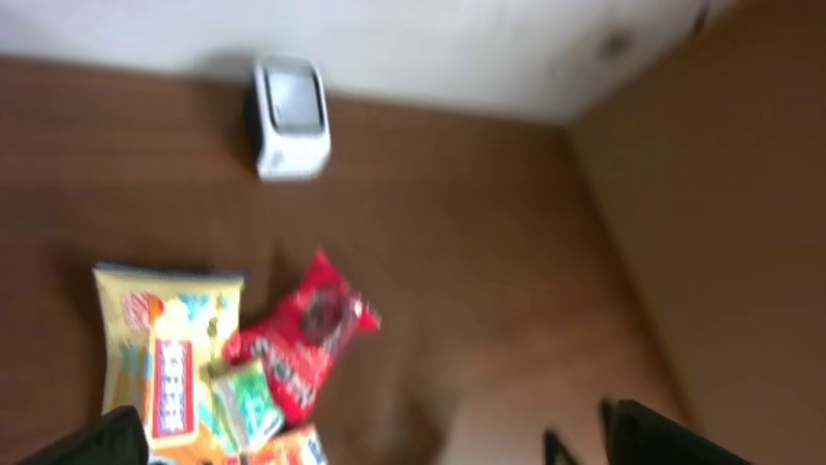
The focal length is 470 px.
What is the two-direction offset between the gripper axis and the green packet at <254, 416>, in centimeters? It's 11.6cm to the left and 24.6cm down in the gripper's frame.
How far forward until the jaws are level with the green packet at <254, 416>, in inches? I'd say 10.1in.
